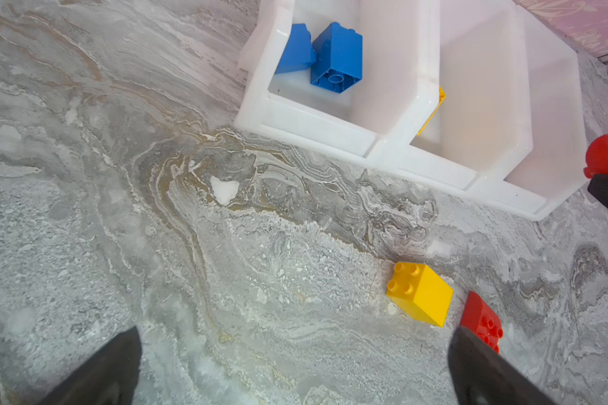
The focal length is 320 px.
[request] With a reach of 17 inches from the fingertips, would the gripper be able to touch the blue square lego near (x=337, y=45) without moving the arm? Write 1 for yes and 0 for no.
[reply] 1
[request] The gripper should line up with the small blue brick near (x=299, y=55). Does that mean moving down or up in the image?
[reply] up
